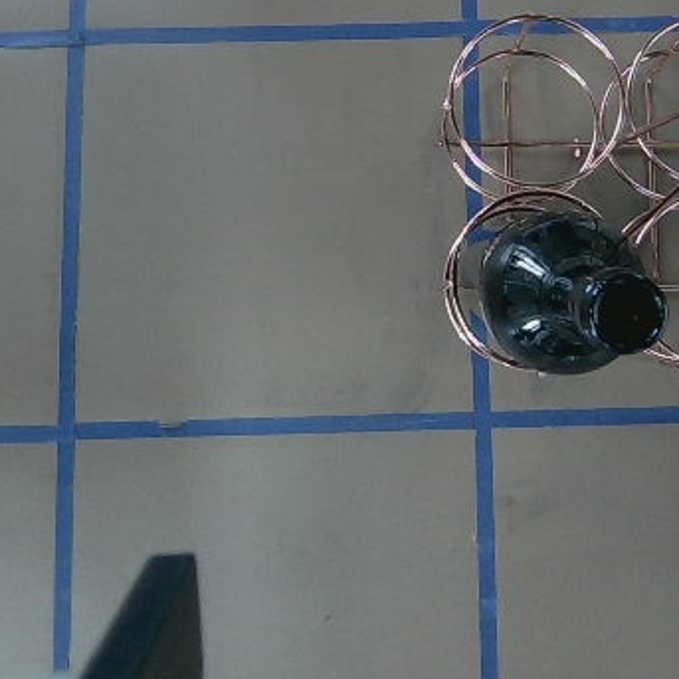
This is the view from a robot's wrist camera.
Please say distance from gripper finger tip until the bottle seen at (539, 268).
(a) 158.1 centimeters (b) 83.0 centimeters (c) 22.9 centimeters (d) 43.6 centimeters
(c) 22.9 centimeters

